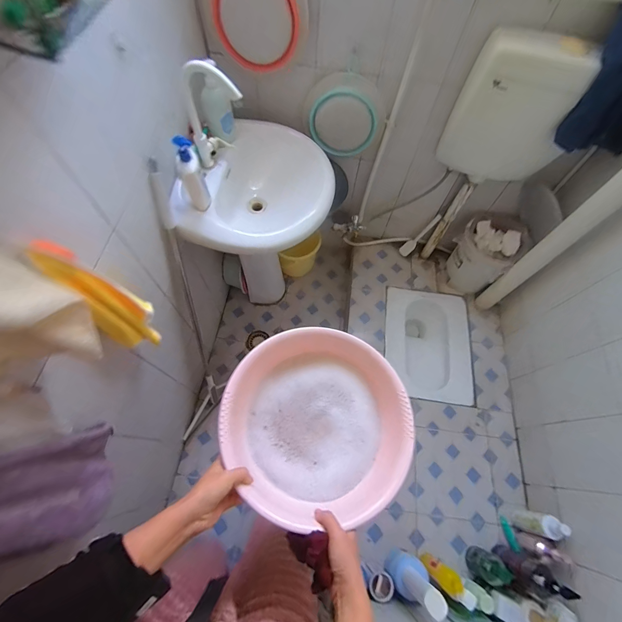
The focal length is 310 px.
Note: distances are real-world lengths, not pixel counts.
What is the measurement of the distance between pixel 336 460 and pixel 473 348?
3.217 feet

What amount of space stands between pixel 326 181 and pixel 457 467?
3.576 feet

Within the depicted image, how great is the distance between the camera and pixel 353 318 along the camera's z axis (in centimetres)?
137.9

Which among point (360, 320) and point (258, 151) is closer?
point (258, 151)

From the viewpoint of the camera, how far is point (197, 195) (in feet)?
2.631

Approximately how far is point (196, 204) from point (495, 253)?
1.142 m

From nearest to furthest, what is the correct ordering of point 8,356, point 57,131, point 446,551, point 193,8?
point 8,356, point 57,131, point 193,8, point 446,551

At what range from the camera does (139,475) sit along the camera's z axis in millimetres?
941

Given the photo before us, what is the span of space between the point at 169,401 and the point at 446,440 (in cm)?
98.5

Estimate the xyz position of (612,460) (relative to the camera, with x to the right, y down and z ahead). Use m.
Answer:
(0.817, 0.405, 0.836)

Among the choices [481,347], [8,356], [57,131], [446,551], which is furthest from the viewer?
[481,347]

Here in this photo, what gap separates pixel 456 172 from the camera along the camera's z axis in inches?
45.32

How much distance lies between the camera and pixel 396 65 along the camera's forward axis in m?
0.899

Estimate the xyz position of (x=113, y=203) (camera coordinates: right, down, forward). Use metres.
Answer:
(-0.408, -0.222, 0.636)

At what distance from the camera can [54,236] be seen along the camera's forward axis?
522 millimetres

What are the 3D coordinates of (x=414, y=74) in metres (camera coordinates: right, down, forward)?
(0.304, -0.692, 0.904)

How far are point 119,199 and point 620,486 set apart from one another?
4.613ft

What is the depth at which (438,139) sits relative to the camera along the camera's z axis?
1.064 m

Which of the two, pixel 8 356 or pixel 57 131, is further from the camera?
pixel 57 131

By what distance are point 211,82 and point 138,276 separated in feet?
1.831

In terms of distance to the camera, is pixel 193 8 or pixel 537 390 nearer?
pixel 193 8

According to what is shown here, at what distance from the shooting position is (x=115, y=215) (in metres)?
0.646

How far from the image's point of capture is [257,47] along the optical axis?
0.877 metres
